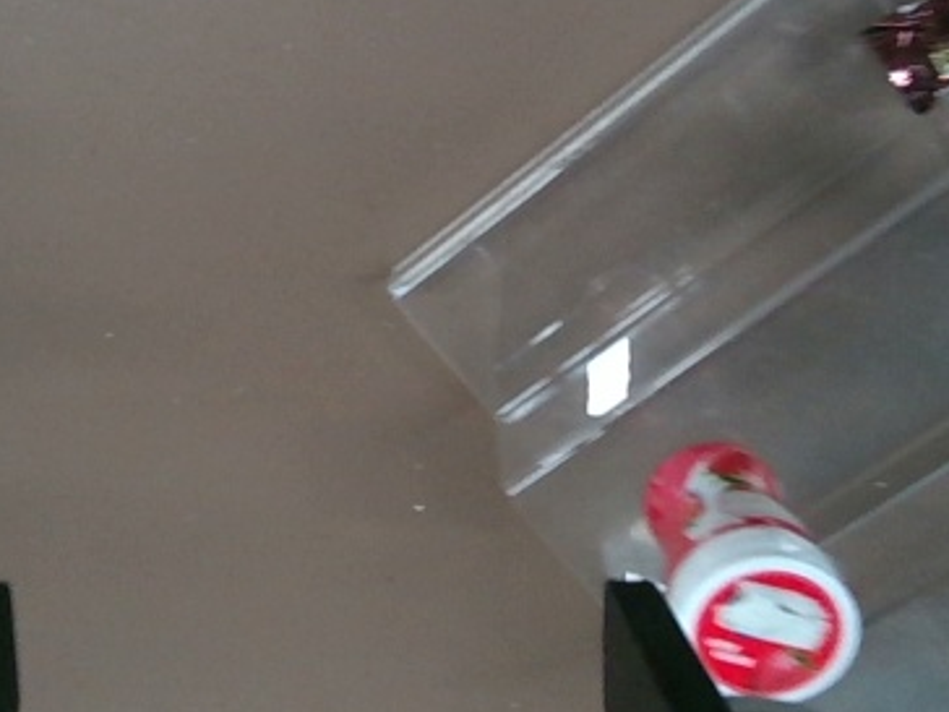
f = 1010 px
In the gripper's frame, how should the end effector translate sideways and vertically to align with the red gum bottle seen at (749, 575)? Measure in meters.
0.122 to the right / 0.066 down
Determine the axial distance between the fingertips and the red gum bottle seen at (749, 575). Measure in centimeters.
14.2
